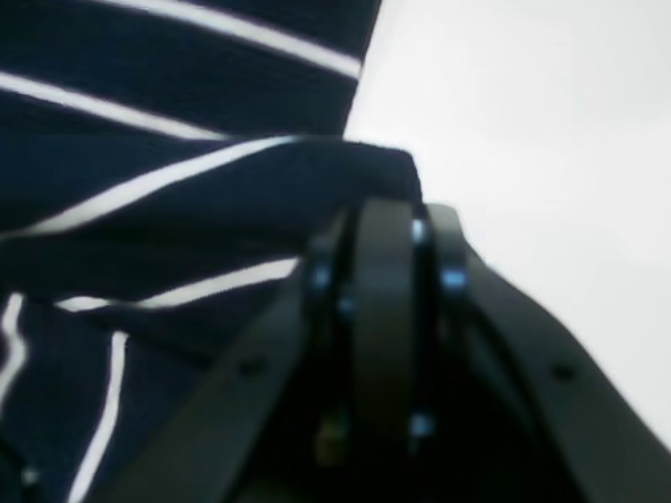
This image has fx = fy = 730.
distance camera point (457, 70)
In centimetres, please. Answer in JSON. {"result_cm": 19.1}
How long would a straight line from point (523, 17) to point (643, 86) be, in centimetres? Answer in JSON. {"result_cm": 3.6}
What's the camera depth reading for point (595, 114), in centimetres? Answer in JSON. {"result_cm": 18.8}
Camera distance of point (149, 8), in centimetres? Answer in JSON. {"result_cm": 18.7}
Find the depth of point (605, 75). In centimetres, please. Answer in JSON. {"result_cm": 18.6}
